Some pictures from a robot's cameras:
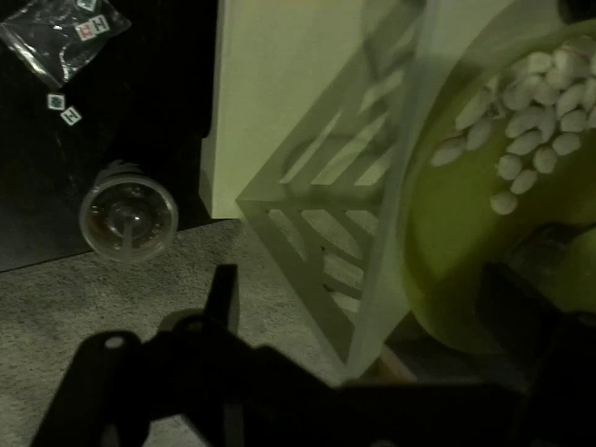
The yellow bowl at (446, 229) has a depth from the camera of 258 mm.
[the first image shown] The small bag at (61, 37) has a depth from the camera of 495 mm.
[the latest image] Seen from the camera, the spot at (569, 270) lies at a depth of 289 mm.
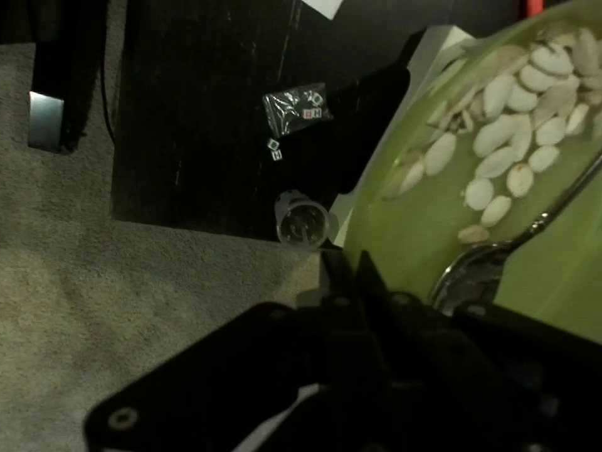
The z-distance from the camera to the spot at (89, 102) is 1160 mm.
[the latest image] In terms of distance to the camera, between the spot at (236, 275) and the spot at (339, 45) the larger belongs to the spot at (236, 275).
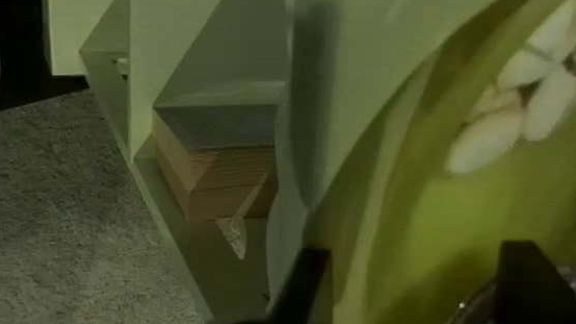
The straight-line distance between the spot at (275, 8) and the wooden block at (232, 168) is 139 mm.
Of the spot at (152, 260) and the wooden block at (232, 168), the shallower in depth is the wooden block at (232, 168).
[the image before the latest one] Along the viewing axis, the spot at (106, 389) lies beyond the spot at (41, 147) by 430 mm.
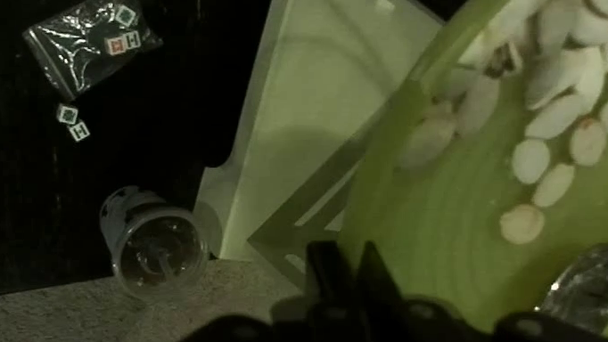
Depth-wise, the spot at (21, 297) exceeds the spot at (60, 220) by 441 mm.
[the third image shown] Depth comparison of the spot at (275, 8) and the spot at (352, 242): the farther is the spot at (275, 8).
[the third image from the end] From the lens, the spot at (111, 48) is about 1128 mm away.
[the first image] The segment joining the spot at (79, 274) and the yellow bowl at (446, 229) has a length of 996 mm.
